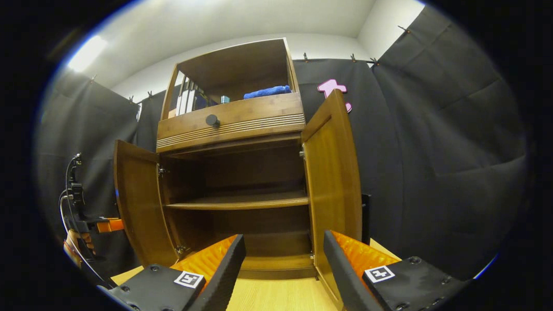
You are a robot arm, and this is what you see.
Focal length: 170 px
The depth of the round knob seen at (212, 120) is 49.7 centimeters.
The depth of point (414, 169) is 75.3 centimeters.
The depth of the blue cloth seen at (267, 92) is 58.0 centimeters.
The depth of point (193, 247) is 60.3 centimeters.
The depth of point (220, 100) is 99.6 centimeters.
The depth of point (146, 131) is 102.6 centimeters.
